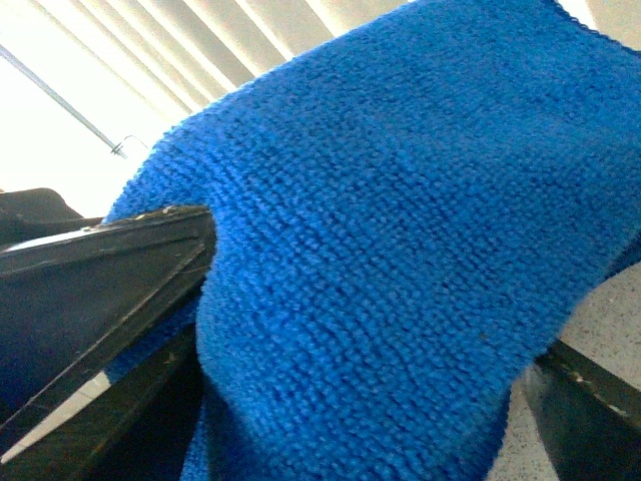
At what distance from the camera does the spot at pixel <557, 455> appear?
8.2cm.
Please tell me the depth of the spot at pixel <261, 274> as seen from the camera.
7.0cm.
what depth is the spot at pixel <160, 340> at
9.2cm.
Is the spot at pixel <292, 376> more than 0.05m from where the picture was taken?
Yes.
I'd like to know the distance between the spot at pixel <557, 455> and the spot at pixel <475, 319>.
4.1cm.
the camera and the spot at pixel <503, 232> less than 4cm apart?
No.
